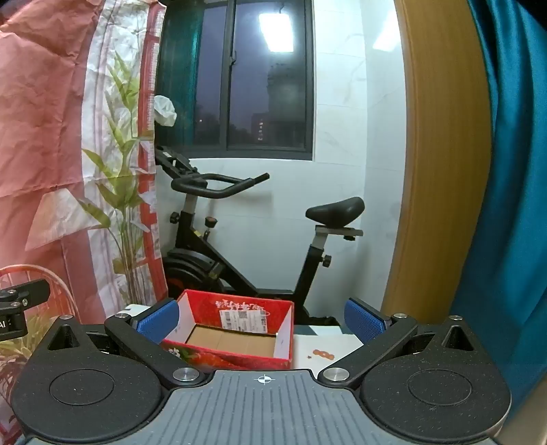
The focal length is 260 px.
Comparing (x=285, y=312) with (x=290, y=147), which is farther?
(x=290, y=147)

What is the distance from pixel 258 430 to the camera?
1.66 inches

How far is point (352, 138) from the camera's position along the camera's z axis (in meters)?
1.15

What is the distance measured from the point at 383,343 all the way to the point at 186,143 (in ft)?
5.21

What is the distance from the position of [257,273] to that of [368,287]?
62.4 centimetres

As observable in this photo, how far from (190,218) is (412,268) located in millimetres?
889

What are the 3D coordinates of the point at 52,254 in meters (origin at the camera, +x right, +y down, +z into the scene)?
(-0.507, 0.040, 0.457)

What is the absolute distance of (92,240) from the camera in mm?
609

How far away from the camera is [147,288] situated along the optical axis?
2.961 feet

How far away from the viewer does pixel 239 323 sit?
0.69 metres

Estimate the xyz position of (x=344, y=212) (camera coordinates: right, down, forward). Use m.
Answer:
(0.300, -0.096, 0.904)

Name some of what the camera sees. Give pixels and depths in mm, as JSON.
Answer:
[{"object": "black exercise bike", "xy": [224, 266], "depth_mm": 1129}]

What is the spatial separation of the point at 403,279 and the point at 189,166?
0.98 m

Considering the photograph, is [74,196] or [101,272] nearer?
[74,196]

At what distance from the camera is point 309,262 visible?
105.9 cm

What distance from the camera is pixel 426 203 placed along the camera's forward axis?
61.8 cm

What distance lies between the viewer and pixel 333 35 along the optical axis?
991mm

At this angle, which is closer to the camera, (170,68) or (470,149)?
(470,149)
